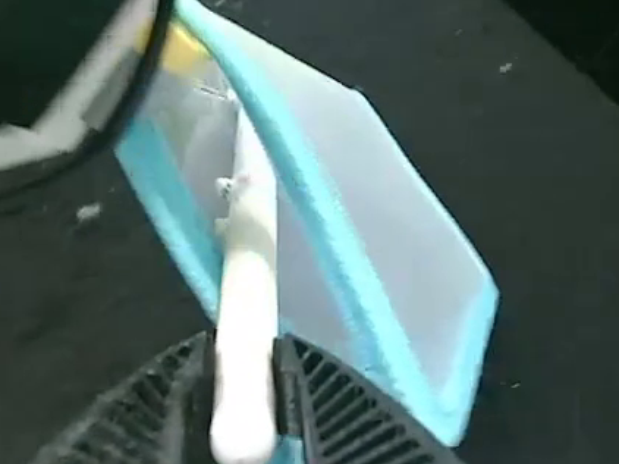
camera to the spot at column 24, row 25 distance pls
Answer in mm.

91

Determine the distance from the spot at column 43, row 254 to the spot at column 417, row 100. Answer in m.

0.221

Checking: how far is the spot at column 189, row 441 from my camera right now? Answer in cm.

10.3

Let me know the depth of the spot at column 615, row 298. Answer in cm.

34.6

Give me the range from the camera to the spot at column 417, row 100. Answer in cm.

38.3

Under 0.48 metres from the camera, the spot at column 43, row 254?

yes

